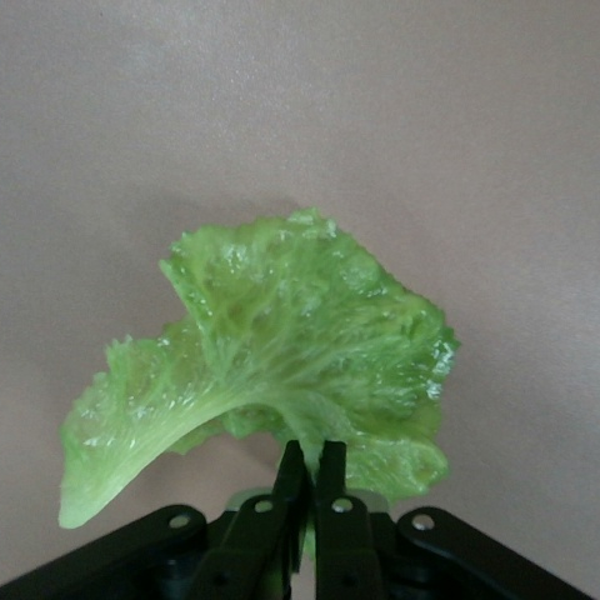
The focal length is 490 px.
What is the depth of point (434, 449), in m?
0.158
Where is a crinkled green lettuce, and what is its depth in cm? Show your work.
Pixel: (300, 343)
Opposite edges: (95, 376), (457, 345)
Apparent size = sqrt((457 - 95)^2 + (376 - 345)^2) = 363 px
Physical size: about 11.2 cm
Distance = focal length * physical size / apparent size = 490 * 11.2 / 363 = 15.1 cm
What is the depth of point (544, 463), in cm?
20.3
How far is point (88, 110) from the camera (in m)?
0.179
